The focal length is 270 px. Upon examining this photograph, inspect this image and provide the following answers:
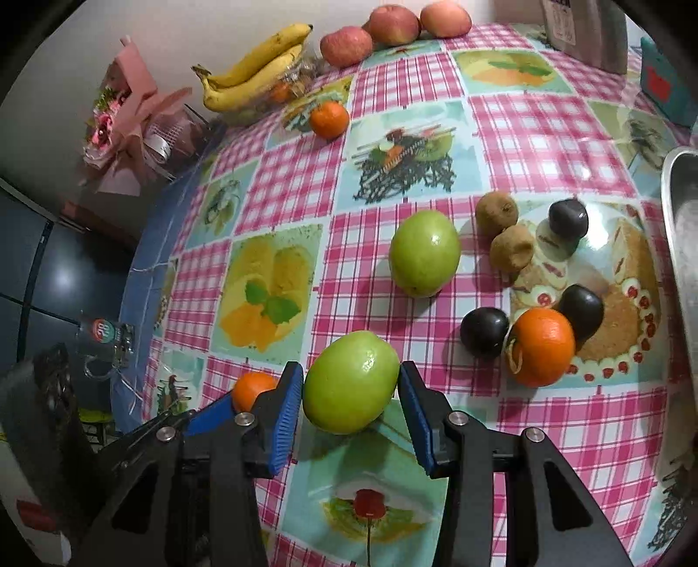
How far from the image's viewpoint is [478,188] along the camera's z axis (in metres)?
0.153

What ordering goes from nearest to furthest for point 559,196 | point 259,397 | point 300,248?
point 259,397 < point 559,196 < point 300,248

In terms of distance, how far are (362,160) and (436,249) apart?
133 millimetres

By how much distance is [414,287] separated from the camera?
13.1 cm

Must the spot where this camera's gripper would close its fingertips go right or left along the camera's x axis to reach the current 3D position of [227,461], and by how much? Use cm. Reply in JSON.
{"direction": "left", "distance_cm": 3.2}

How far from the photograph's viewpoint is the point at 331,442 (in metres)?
0.151

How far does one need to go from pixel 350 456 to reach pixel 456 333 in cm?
9.6

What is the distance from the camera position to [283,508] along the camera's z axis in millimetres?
142

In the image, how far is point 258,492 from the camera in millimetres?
156

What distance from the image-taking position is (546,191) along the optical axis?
0.422 ft

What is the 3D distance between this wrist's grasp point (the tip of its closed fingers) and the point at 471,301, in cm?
7.8

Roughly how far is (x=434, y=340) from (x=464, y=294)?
0.032 meters

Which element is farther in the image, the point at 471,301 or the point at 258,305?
the point at 258,305

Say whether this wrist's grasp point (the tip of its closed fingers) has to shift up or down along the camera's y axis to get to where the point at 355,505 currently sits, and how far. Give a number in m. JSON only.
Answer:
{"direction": "down", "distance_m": 0.088}

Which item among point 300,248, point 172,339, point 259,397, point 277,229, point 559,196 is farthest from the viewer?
point 172,339

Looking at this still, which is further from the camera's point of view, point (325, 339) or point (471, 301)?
point (325, 339)

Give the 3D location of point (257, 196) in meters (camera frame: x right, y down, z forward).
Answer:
(-0.100, -0.114, 0.268)

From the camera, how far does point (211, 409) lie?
15.0 centimetres

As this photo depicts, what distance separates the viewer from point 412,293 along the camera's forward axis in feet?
0.455

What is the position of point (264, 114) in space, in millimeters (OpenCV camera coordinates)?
(-133, -298, 338)

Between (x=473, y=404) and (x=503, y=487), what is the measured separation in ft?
0.175

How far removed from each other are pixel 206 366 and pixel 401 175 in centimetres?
24.5

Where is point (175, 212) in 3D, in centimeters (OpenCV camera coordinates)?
(-31.7, -16.2, 40.0)

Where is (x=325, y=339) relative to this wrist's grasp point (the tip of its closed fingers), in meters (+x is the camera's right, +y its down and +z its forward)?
(-0.016, -0.010, 0.047)

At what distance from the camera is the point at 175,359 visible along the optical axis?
0.867 ft

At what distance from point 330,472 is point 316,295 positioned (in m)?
0.122

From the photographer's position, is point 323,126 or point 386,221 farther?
point 323,126
